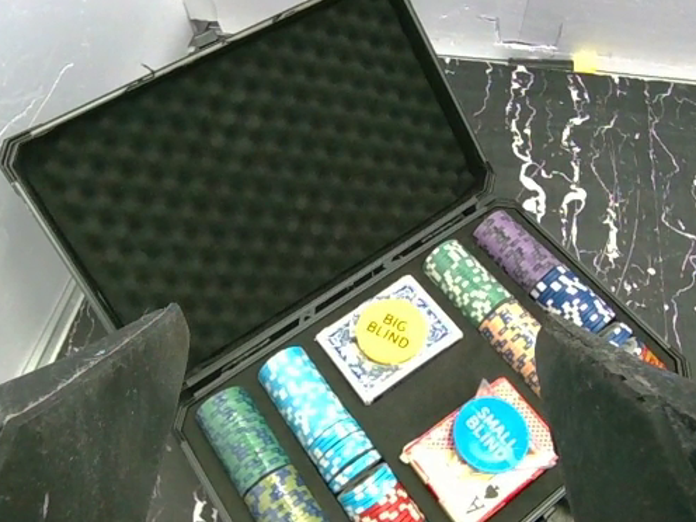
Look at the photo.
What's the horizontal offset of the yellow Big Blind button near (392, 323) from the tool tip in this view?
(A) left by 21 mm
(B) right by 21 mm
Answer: B
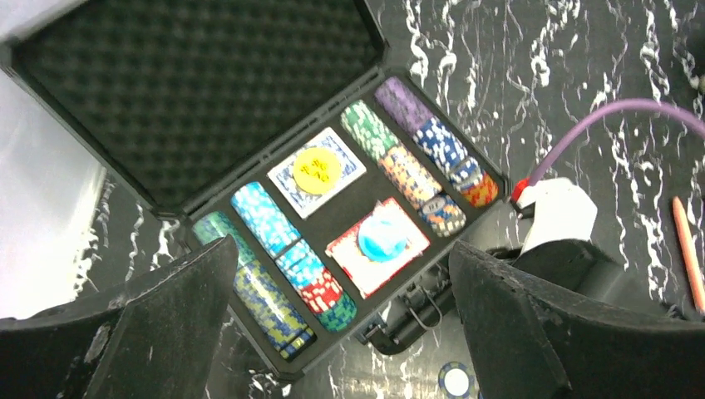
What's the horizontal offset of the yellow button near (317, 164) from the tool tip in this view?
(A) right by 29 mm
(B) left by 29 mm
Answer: B
